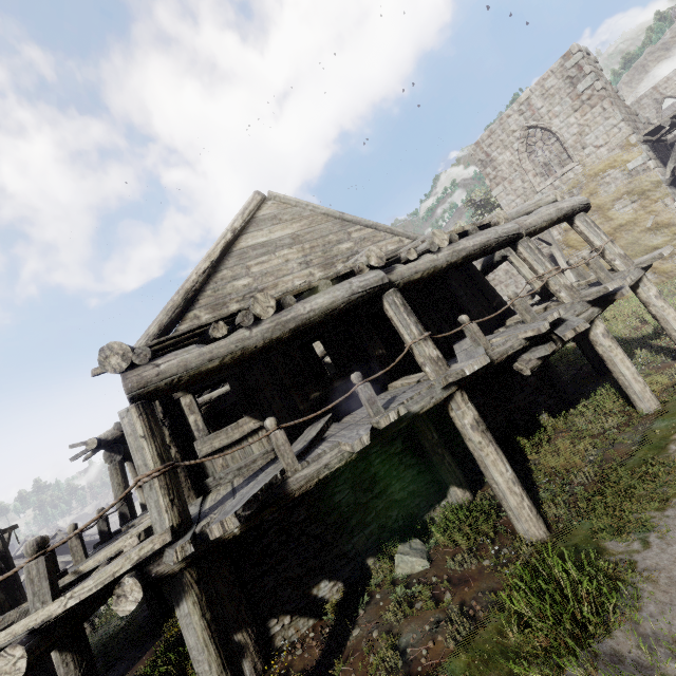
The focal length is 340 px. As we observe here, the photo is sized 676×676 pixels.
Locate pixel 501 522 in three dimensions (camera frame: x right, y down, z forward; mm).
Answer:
(2980, 3366, 6172)

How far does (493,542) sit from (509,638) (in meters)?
2.02

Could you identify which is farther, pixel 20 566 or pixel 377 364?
pixel 377 364

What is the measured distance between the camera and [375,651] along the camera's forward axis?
483cm

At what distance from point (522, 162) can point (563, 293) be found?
14036 mm

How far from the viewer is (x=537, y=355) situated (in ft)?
21.4

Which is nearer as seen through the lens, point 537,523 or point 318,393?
point 537,523

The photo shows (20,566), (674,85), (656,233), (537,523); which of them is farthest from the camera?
(674,85)

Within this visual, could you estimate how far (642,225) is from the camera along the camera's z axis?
49.9 feet

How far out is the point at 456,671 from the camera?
385cm

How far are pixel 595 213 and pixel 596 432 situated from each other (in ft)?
45.5

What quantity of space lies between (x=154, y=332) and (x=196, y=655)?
5.53 m

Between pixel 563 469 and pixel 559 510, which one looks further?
pixel 563 469

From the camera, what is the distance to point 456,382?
569 centimetres

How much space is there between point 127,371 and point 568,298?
876 centimetres

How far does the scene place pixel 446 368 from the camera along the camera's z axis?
19.1ft

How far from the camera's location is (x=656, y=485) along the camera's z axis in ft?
15.9

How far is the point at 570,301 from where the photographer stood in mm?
7543

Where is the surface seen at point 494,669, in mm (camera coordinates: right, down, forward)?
(1680, 3546, 3619)

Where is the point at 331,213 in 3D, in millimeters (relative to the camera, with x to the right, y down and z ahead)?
(-191, -3448, 9391)

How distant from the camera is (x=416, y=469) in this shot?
7406mm

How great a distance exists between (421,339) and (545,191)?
16843 millimetres

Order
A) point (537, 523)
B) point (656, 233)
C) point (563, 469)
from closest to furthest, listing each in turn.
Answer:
1. point (537, 523)
2. point (563, 469)
3. point (656, 233)
